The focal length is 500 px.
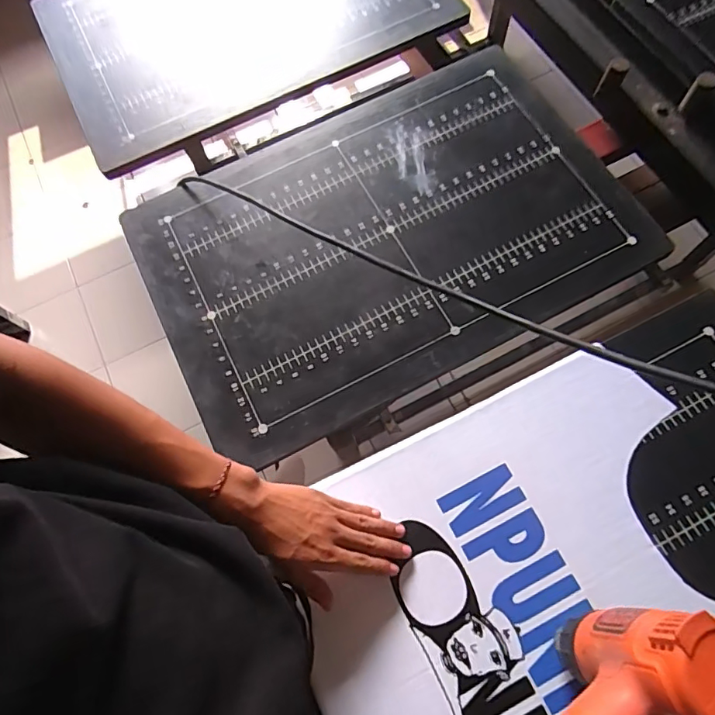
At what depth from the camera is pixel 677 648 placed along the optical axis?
0.276 meters

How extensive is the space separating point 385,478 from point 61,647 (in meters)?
0.362

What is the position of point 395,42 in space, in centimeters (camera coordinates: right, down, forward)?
(6.0, -50.6, 79.5)

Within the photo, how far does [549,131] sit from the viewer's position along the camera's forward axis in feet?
2.221

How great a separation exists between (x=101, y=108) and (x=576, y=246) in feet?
2.358

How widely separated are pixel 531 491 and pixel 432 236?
33.0 centimetres

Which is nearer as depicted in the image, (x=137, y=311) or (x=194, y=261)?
(x=194, y=261)

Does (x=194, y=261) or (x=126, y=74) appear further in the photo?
(x=126, y=74)

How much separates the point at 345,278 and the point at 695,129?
514 millimetres

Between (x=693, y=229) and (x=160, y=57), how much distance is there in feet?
4.977

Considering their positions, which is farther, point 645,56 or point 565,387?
point 645,56

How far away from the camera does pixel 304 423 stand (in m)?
0.562

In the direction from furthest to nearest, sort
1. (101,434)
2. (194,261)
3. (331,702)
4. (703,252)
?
(703,252) → (194,261) → (331,702) → (101,434)

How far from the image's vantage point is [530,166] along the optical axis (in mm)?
665

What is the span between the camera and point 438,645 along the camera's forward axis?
0.480 metres

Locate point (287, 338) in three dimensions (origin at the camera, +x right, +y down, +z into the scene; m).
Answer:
(-0.085, -0.023, 0.596)

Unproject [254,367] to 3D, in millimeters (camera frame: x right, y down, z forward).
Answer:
(-121, 11, 586)

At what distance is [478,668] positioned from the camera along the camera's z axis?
1.549ft

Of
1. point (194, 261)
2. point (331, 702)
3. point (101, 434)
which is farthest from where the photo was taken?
point (194, 261)

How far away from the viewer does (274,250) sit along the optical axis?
0.638m

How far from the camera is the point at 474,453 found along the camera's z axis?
0.539 m

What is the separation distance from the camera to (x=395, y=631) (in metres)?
0.486

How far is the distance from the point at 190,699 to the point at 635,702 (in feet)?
0.858
